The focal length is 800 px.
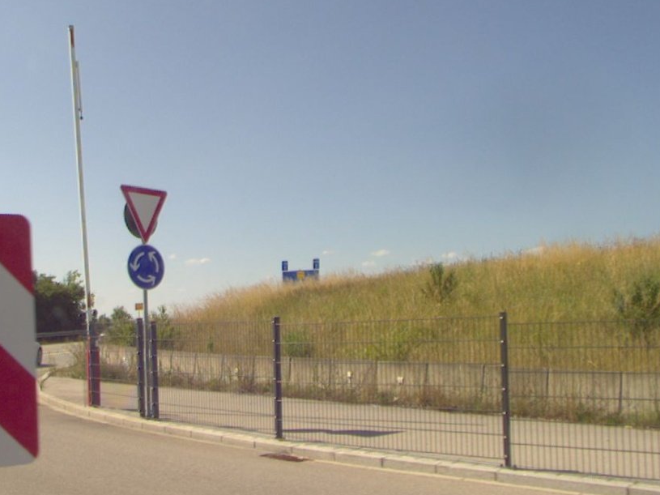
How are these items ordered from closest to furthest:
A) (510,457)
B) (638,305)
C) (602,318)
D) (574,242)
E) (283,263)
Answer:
(510,457) → (638,305) → (602,318) → (574,242) → (283,263)

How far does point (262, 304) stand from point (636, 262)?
10.5m

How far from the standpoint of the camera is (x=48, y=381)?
2.38 m

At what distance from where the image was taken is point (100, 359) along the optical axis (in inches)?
93.0

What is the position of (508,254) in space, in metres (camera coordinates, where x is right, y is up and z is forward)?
(5.15, -0.25, 25.08)

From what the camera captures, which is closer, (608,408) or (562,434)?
(562,434)

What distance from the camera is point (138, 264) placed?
10362mm

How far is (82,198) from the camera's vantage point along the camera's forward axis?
1223cm

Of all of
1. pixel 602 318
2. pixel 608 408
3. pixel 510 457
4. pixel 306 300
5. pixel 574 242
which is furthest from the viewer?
pixel 574 242

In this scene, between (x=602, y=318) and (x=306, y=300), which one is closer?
(x=602, y=318)

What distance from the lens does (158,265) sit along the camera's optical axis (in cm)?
1058

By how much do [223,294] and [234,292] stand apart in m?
0.68

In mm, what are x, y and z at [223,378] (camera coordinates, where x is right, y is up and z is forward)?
(-2263, -2693, 16779)

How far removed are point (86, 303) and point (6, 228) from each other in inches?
13.2

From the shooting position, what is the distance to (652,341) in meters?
16.0

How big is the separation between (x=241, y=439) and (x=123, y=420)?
2408 millimetres

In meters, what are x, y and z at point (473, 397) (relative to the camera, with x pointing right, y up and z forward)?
(2.16, -2.25, 12.88)

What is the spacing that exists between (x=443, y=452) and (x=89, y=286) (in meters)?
6.88

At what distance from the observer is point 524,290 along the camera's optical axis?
19.0 meters

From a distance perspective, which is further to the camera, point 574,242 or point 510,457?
point 574,242

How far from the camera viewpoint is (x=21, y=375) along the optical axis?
2190mm

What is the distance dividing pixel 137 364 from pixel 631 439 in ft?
37.0

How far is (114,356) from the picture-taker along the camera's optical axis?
236cm
